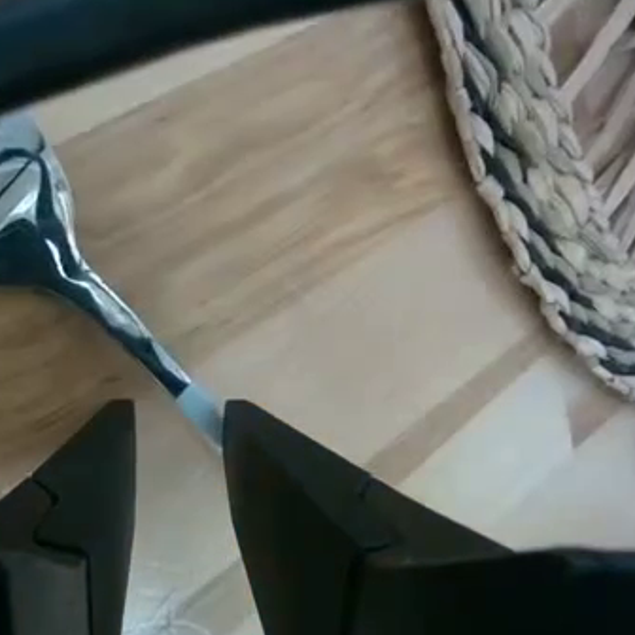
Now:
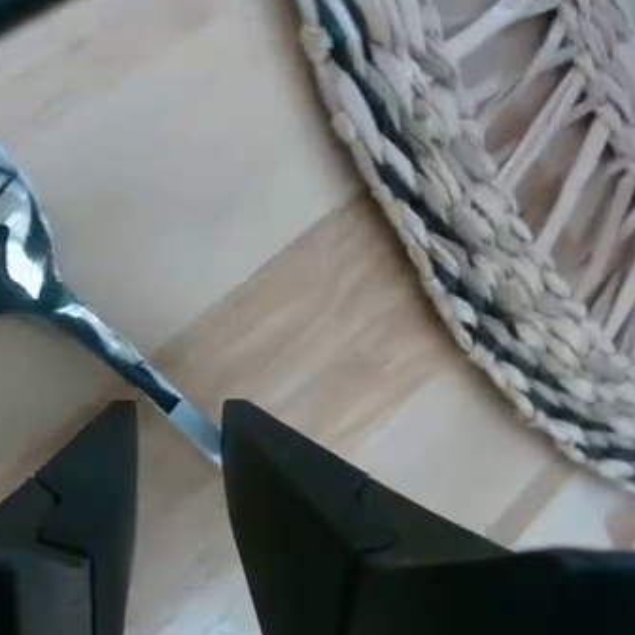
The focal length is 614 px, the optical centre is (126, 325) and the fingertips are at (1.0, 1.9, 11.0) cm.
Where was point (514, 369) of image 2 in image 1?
[521, 215]
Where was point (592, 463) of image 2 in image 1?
[571, 337]
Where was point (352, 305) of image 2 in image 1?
[375, 104]
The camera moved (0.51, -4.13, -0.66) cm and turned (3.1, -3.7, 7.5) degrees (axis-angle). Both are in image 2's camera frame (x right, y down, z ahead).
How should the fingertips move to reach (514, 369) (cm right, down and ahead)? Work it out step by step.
Match in image 1: (521, 215)
Lens distortion: small
Without the rotation = (521, 215) rotated by (-3.1, 3.7, -7.5) degrees = (558, 190)
Disparity in y = 190 - 369 = -179 px
Pixels from centre = 190 - 325 = -135 px
Depth = (focal length × move down - pixels from centre × move ahead) / disparity = (614 × (-4.13) - (-135) × (-0.66)) / (-179) = (-2535.82 - 89.1) / (-179) = -2624.92 / (-179) = 14.7 cm
Right of the camera = (x - centre x) × depth / focal length = (514 - 126) × 14.7 / 614 = 9.3 cm
Down from the camera = (y - centre y) × depth / focal length = (369 - 325) × 14.7 / 614 = 1.1 cm
From the fingertips = (right, down, depth) - fingertips = (9.3, 1.1, 14.7) - (1.0, 1.9, 11.0) = (8.3, -0.8, 3.7) cm
Would the fingertips close on that exact spot? no
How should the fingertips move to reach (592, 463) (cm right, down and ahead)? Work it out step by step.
Match in image 1: (571, 337)
Lens distortion: small
Without the rotation = (571, 337) rotated by (-3.1, 3.7, -7.5) degrees = (634, 308)
Disparity in y = 308 - 463 = -155 px
Pixels from centre = 308 - 325 = -17 px
Depth = (focal length × move down - pixels from centre × move ahead) / disparity = (614 × (-4.13) - (-17) × (-0.66)) / (-155) = (-2535.82 - 11.22) / (-155) = -2547.04 / (-155) = 16.4 cm
Right of the camera ≈ 12.6 cm
Down from the camera ≈ 3.8 cm
From the fingertips = (right, down, depth) - fingertips = (12.6, 3.8, 16.4) - (1.0, 1.9, 11.0) = (11.6, 1.9, 5.4) cm
Would the fingertips close on that exact spot? no
